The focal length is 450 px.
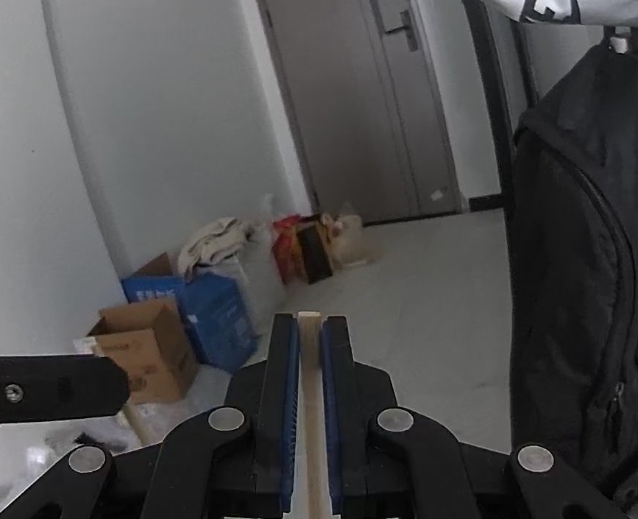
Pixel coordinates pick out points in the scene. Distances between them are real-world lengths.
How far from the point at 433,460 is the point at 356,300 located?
1650 mm

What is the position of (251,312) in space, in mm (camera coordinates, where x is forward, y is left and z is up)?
(1534, 229, -183)

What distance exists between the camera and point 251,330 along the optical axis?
1.50 meters

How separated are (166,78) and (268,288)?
91.1 cm

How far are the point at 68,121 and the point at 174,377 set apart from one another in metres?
0.81

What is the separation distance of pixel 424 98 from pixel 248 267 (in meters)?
1.31

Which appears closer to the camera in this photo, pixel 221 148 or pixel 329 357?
pixel 329 357

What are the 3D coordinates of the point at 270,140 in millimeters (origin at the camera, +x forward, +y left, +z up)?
(2388, 263, 642)

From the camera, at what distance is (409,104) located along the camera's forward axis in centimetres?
220.0

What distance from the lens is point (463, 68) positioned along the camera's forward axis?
6.615 feet

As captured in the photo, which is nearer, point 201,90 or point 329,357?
point 329,357

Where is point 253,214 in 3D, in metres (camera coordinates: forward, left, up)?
(2.154, 0.313, 0.213)

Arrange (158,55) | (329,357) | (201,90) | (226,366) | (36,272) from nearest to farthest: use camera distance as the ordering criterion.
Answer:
(329,357) < (36,272) < (226,366) < (158,55) < (201,90)

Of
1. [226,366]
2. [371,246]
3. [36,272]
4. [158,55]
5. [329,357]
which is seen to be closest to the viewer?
[329,357]

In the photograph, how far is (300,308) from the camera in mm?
1757

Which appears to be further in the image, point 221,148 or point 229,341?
point 221,148

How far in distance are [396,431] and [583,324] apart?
243 mm

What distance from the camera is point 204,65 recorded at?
1.86m

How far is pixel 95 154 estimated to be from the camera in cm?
127.8

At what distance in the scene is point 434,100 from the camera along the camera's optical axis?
214.4 centimetres

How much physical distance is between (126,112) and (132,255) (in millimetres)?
496

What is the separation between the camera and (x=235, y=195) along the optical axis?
2.03 meters

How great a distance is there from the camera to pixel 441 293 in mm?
1584
